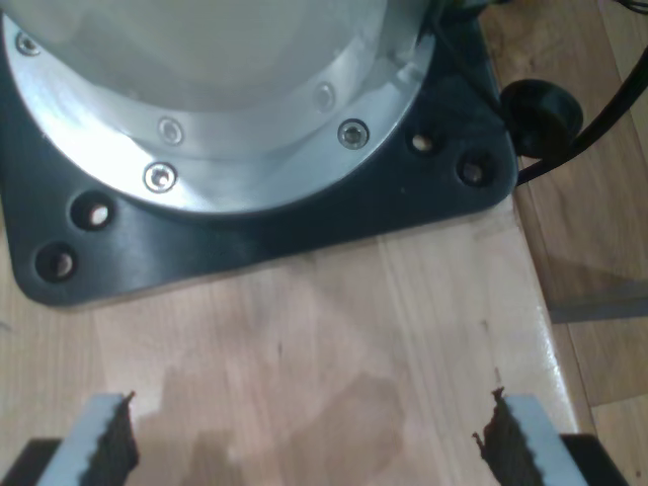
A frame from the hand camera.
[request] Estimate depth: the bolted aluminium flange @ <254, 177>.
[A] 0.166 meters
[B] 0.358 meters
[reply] A
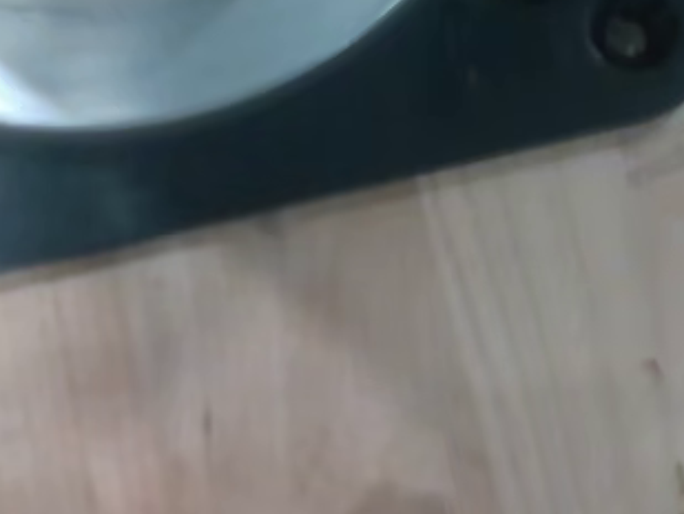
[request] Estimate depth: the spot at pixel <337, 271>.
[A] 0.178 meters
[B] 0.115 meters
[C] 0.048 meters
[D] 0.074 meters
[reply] A
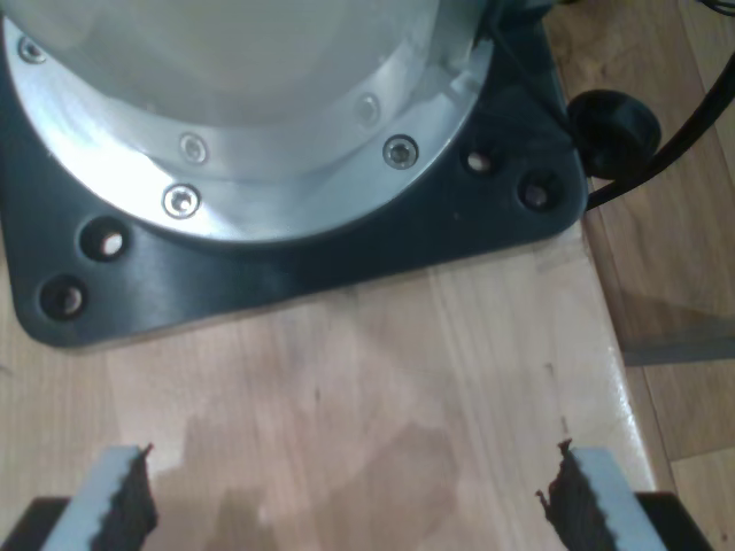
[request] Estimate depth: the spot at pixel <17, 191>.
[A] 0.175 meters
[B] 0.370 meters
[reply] A
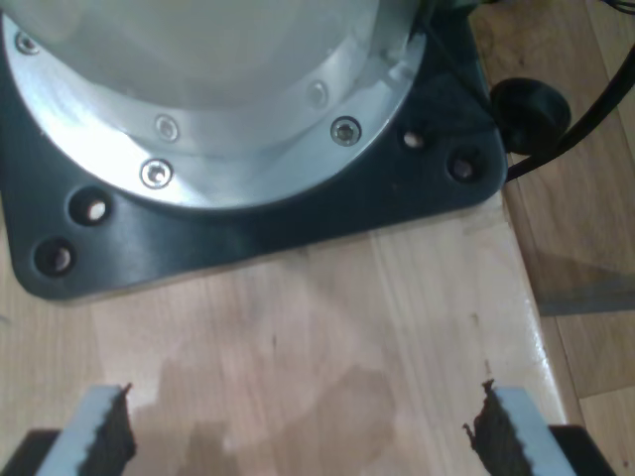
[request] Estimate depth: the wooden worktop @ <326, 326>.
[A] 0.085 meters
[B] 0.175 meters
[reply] B
